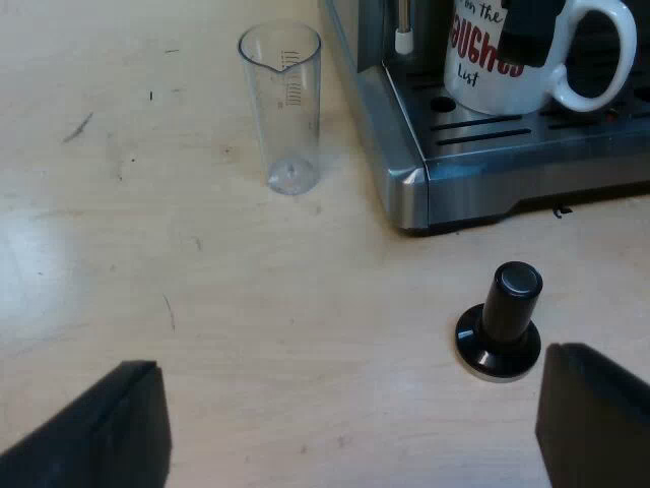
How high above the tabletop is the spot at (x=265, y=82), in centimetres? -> 9.9
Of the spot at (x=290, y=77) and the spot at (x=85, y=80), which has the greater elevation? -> spot at (x=290, y=77)
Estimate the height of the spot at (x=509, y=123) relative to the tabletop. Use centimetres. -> 5.5
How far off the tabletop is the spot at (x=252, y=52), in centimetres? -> 10.2
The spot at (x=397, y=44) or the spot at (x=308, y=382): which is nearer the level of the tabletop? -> spot at (x=308, y=382)
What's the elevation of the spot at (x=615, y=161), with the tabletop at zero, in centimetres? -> 4.3
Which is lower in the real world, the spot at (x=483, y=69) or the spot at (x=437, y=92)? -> spot at (x=437, y=92)
